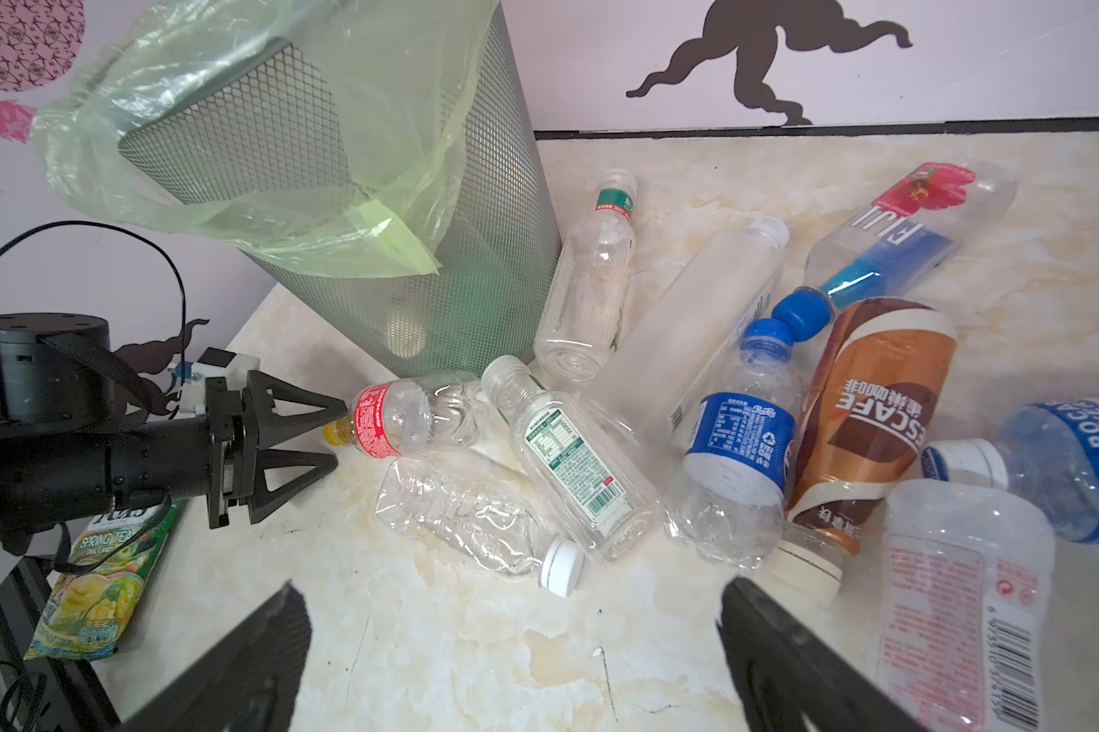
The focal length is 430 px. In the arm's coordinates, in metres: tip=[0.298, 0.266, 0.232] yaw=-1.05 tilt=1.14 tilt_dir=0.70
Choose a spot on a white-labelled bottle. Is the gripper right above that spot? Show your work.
White-labelled bottle: pixel (962, 613)
Where the gripper would land: (634, 665)
Gap right in the picture ≈ 0.147 m
Gap up in the picture ≈ 0.011 m
Picture right, in the arm's axes = (cos(yaw), sin(yaw)) = (cos(-1.05), sin(-1.05)) = (0.498, -0.867)
Picture up, in the arm's axes = (-sin(yaw), cos(yaw)) = (0.867, 0.498)
Move = gap right × picture right + gap up × picture up = 0.147 × (0.498, -0.867) + 0.011 × (0.867, 0.498) = (0.083, -0.122) m
New position = tip + move = (0.298, 0.266) + (0.083, -0.122) = (0.381, 0.144) m
Distance to move = √(0.083² + (-0.122)²) = 0.148 m
Lined up (within 0.02 m)? 0.148 ≥ 0.02, so no
